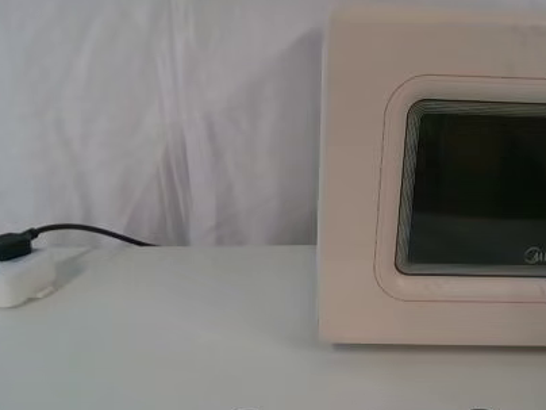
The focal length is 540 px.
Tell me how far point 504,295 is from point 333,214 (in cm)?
14.3

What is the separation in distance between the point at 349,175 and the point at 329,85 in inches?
2.34

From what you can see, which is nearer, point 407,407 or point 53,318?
point 407,407

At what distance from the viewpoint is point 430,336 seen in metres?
0.392

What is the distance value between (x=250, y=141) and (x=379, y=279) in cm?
33.6

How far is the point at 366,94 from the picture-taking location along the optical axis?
33.8 cm

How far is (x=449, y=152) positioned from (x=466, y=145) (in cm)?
1.2

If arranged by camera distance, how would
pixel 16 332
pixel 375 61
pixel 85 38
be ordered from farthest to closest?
pixel 85 38
pixel 16 332
pixel 375 61

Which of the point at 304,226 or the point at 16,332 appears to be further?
the point at 304,226

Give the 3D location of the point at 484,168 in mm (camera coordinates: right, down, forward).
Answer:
(144, -25, 354)

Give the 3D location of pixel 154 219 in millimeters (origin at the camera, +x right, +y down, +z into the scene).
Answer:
(-149, 20, 706)

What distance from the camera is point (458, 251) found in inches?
14.76

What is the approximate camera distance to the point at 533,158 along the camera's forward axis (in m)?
0.350

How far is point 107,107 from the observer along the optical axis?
670 mm

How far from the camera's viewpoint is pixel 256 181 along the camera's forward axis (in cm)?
68.7

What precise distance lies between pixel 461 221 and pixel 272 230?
36.3 cm

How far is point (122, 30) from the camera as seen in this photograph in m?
0.645

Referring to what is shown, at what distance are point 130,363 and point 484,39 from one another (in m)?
0.341

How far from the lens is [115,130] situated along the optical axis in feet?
2.220

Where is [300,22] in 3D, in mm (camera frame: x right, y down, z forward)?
(33, -209, 631)

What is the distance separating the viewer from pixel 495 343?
0.390m

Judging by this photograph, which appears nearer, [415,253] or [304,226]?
[415,253]

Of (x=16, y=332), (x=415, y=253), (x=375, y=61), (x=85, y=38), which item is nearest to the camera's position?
(x=375, y=61)
